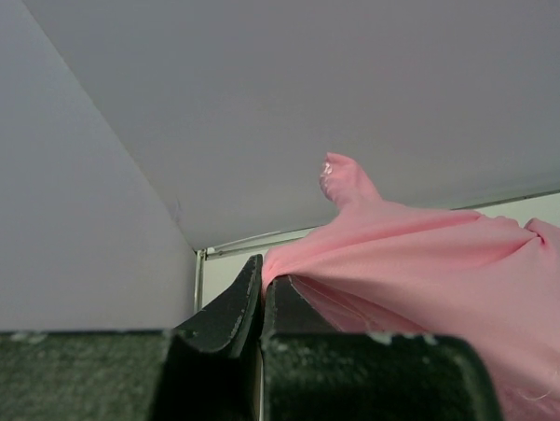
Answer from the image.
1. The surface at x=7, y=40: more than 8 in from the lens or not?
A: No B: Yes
B
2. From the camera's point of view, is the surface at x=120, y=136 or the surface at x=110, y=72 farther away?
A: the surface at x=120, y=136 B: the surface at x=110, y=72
A
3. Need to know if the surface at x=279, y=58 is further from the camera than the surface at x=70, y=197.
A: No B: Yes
B
